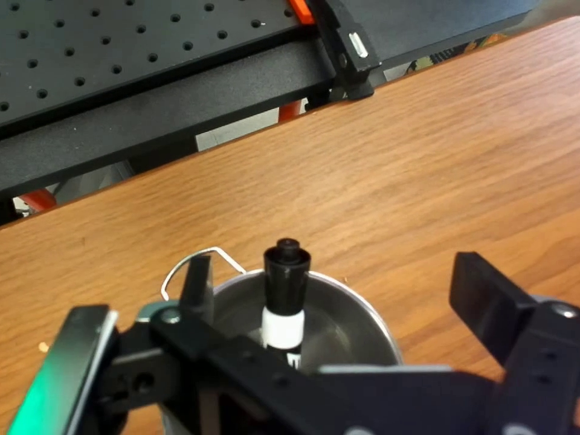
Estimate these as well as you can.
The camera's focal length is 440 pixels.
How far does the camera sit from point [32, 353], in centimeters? 22.6 cm
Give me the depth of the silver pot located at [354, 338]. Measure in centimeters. 19.6 cm
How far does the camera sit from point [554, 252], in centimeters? 27.5 cm
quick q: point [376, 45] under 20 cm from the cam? No
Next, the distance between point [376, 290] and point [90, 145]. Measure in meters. 0.203 m
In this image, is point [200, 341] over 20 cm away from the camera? No
